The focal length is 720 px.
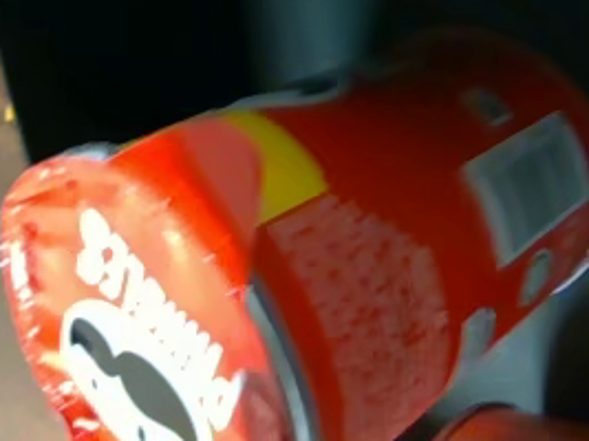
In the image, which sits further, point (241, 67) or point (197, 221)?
point (241, 67)

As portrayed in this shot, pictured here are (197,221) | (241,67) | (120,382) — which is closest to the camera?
(197,221)

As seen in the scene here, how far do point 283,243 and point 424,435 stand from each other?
0.139 m

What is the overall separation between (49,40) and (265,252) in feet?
0.311

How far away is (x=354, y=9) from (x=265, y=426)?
0.118 meters

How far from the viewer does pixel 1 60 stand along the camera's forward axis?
0.488 ft

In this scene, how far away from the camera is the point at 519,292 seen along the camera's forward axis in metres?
0.132

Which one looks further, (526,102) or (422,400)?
(526,102)

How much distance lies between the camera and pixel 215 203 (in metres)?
0.091

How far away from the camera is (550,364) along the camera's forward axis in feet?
0.589

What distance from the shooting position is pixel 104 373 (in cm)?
11.3

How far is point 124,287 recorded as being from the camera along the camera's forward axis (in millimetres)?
101

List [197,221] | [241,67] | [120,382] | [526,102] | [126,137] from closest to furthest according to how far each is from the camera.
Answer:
[197,221], [120,382], [526,102], [126,137], [241,67]

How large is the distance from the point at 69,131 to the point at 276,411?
9.9 cm

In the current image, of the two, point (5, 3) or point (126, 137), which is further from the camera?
point (126, 137)

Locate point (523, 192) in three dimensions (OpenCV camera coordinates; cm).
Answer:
(3.9, -0.5, 13.0)

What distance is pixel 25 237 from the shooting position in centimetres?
11.4

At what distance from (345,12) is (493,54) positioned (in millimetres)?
46

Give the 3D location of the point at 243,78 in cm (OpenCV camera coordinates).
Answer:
(-1.5, -4.1, 20.6)

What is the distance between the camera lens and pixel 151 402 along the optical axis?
10.7 centimetres

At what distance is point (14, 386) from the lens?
443 mm

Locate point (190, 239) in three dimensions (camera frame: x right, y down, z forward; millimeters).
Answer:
(-13, 2, 89)

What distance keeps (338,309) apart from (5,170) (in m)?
0.290
